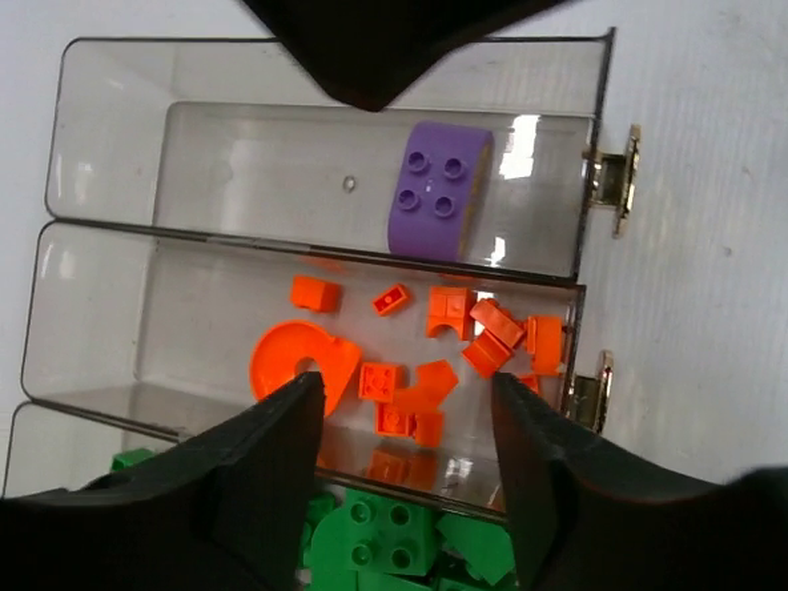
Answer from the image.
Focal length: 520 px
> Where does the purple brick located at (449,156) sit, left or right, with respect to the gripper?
right
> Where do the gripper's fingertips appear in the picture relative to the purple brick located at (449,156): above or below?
below
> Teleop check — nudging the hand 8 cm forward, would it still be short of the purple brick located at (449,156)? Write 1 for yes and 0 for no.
1
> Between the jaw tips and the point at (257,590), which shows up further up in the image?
the jaw tips
